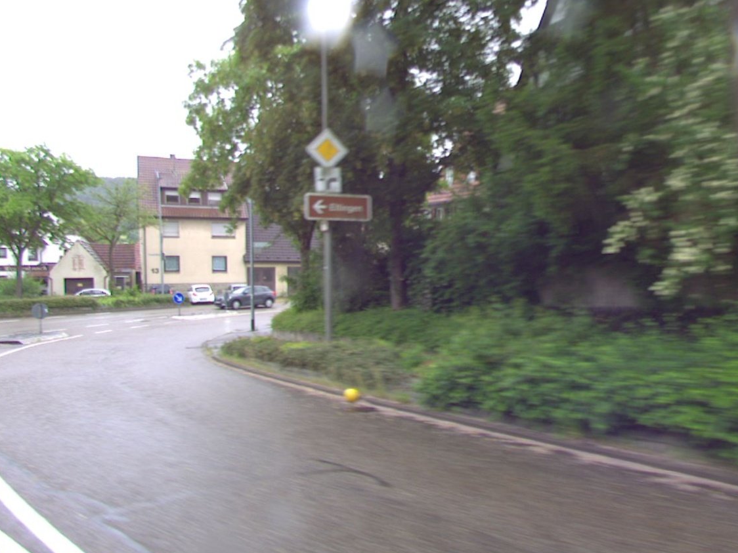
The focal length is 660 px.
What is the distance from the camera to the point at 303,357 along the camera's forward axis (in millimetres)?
11885

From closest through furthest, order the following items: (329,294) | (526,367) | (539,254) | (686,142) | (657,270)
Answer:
(526,367) → (686,142) → (657,270) → (539,254) → (329,294)

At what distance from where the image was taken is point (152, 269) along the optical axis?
183 ft

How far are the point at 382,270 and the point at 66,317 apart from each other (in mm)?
28186

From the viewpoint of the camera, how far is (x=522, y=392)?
6746mm

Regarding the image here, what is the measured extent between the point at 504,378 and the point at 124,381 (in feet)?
27.0

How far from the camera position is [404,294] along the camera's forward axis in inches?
645

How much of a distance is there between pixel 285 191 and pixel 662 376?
38.9ft

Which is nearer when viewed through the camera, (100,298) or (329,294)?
(329,294)

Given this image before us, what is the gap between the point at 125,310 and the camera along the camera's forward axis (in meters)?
42.9

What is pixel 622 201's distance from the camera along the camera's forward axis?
32.1 ft

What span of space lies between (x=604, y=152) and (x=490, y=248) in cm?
312

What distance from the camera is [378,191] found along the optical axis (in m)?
17.2

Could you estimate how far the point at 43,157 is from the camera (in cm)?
3861

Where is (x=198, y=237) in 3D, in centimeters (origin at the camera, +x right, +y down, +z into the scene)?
(-1408, -308, 5698)

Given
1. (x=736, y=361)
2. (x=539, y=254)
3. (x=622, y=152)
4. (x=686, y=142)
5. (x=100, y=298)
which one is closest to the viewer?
(x=736, y=361)

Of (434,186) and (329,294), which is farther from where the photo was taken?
(329,294)

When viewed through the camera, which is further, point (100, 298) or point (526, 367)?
point (100, 298)

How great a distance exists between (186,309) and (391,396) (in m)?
39.4

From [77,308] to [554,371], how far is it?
3917 centimetres

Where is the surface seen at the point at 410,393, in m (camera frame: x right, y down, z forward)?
(0.56, 1.52, 8.63)

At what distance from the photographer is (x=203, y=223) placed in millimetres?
57058

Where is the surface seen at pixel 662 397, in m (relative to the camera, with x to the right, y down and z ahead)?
(2.56, 1.03, 5.44)
